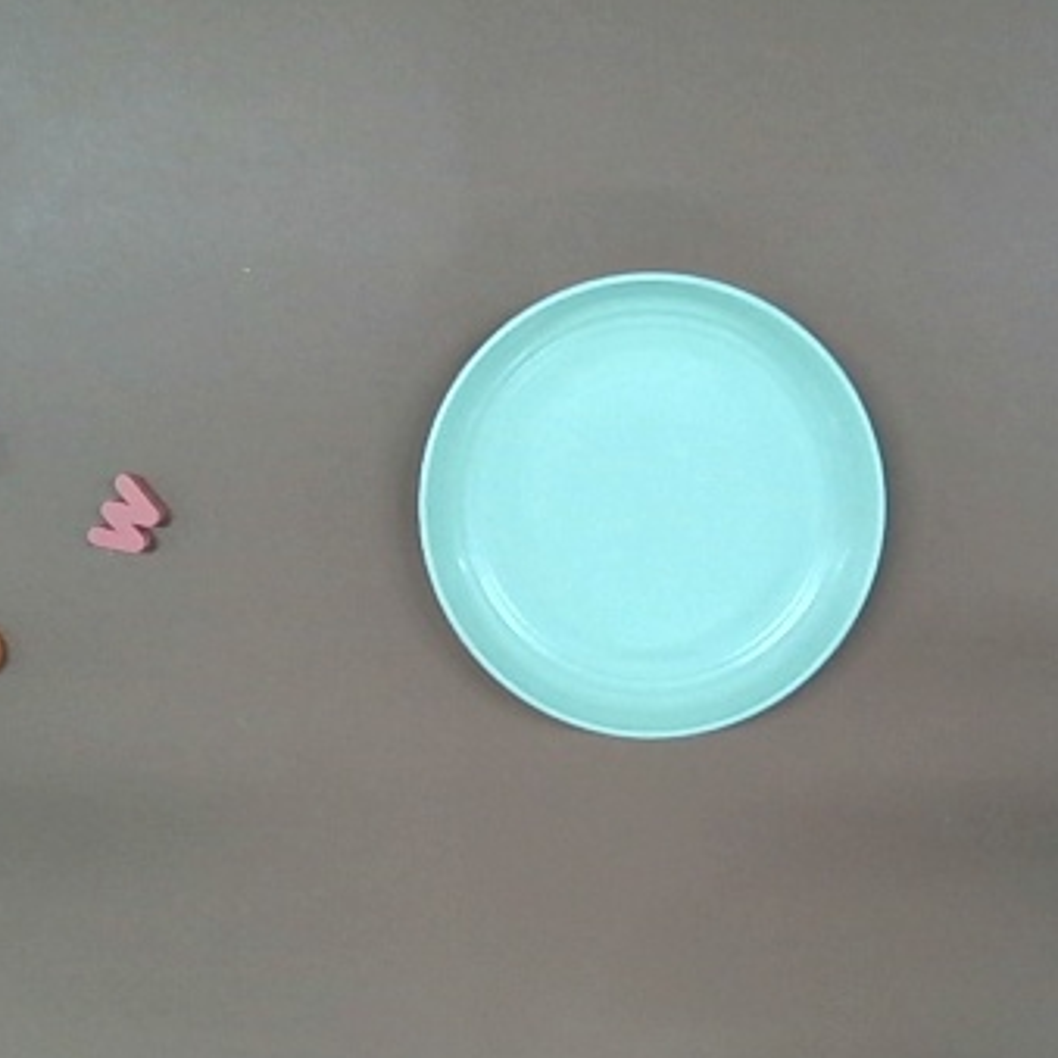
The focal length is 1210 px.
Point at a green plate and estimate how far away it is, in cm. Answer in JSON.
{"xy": [650, 510], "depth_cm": 53.6}
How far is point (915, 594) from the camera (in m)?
0.549
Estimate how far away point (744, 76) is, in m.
0.493
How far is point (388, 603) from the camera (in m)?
0.554
